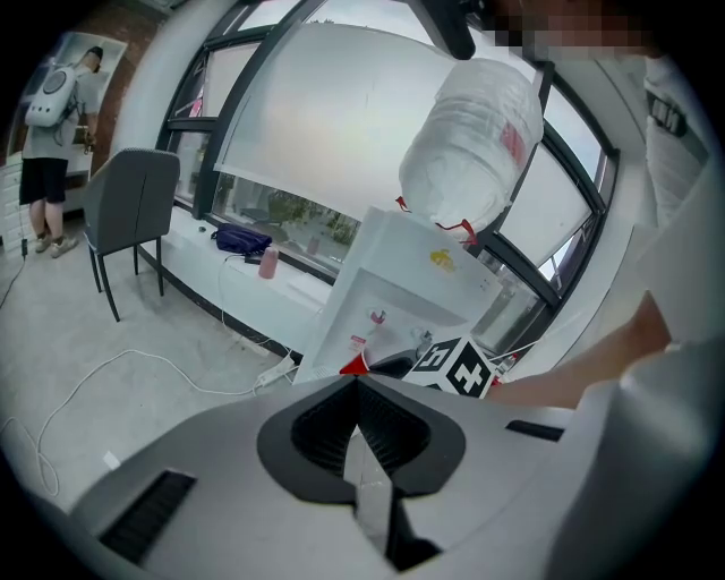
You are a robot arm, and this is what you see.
The spot at pixel 351,269 vs the spot at pixel 269,320: is the first one farther from the camera? Reply YES or NO.
NO
I need the actual distance from the spot at pixel 210,230 to the spot at pixel 397,246, not the on-screen one.
approx. 1212 mm
Looking at this photo, what's the depth of the spot at pixel 397,246?
approx. 255 mm
The spot at pixel 210,230: less than 500 mm from camera? Reply YES or NO.
NO
Which has the larger distance to the camera, the spot at pixel 349,148 or the spot at pixel 383,310?
the spot at pixel 349,148
How much distance separates the camera from the spot at pixel 479,291?
approx. 278 mm
